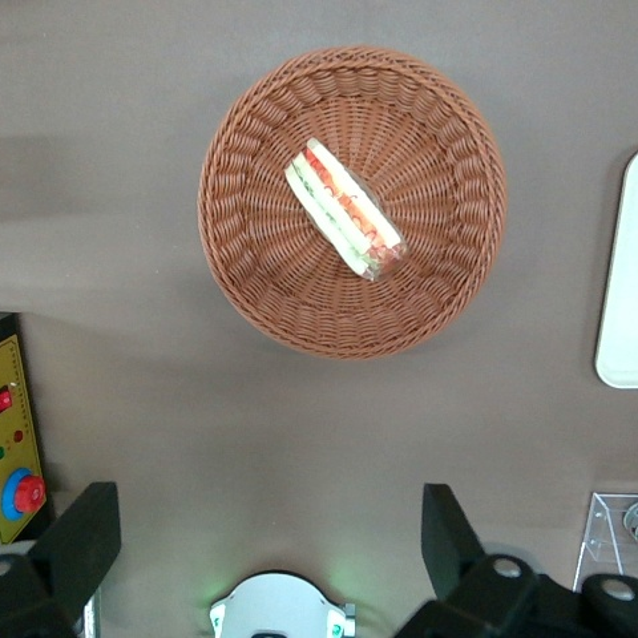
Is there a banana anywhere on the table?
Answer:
No, there is no banana in view.
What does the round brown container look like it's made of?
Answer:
It looks like woven wicker or a wicker-like material.
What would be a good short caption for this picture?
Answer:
Wrapped sandwich in a round basket
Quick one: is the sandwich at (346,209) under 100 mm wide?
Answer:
yes
